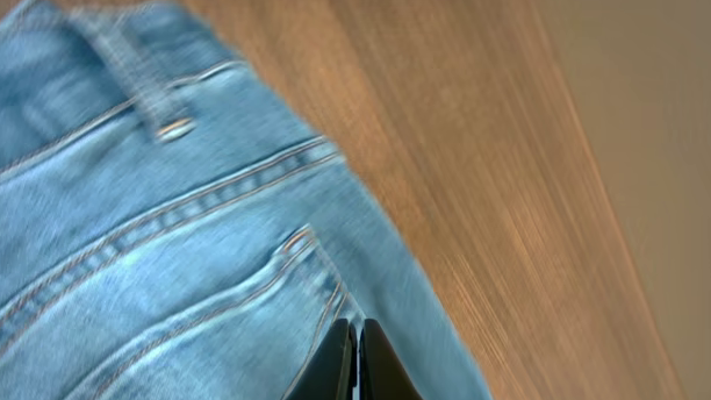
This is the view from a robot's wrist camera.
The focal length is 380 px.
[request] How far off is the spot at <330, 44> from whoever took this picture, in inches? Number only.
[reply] 9.5
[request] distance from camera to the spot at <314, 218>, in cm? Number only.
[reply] 21.7
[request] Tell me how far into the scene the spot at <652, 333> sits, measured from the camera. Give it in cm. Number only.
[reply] 46.6
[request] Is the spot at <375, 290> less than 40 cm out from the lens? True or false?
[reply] True
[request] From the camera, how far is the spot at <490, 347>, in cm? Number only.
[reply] 29.2
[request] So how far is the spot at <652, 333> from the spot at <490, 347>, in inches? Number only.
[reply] 12.8
